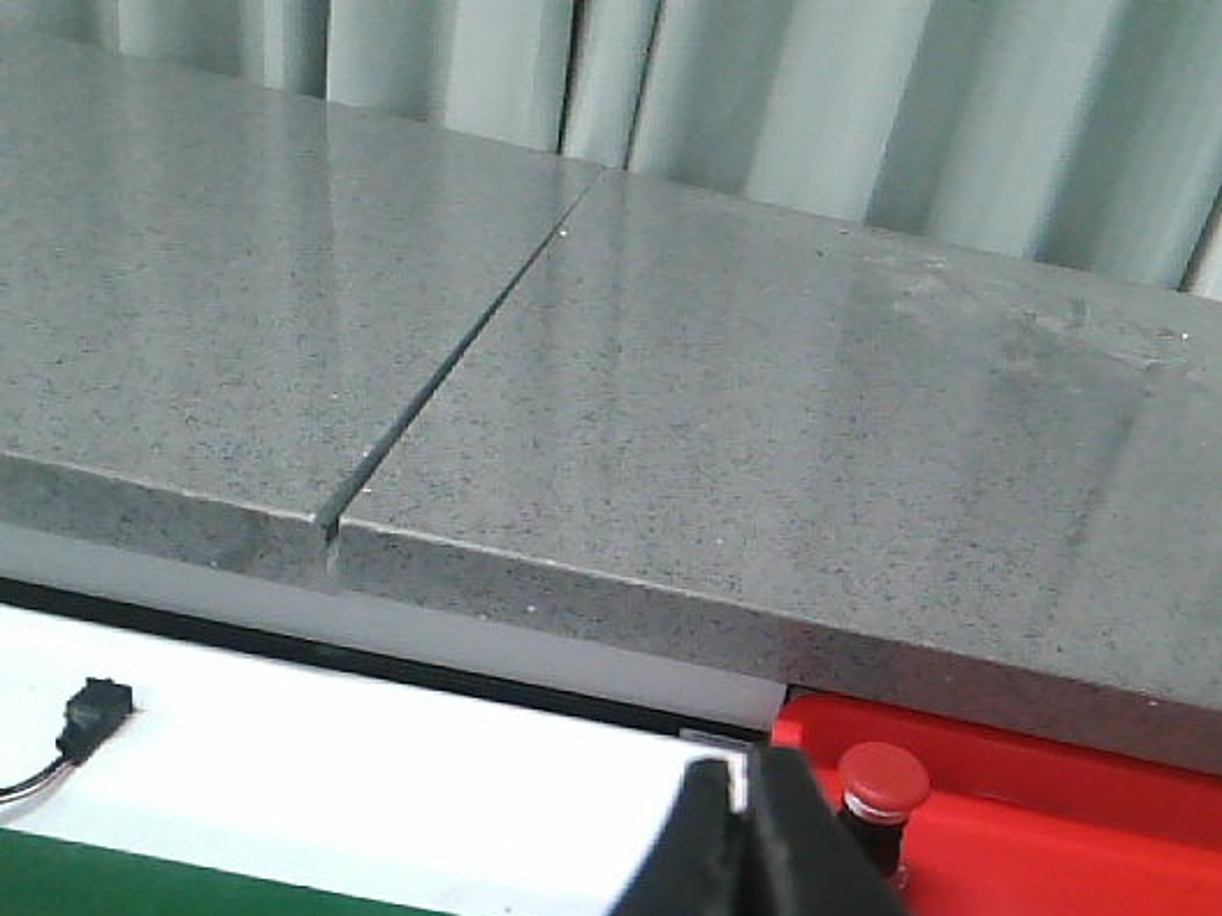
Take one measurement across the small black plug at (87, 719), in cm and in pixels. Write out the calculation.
Real size: about 3.8 cm
Endpoints: (60, 751), (120, 684)
Size in the image = sqrt((120 - 60)^2 + (751 - 684)^2) = 90 px
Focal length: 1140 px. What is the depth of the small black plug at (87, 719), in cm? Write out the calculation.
Depth = focal length * real size / size in the image = 1140 * 3.8 / 90 = 48.1 cm
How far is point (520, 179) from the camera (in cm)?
97.9
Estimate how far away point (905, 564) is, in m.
0.581
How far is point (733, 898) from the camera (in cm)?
8.7
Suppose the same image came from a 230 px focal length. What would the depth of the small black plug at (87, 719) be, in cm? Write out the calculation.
Depth = focal length * real size / size in the image = 230 * 3.8 / 90 = 9.7 cm
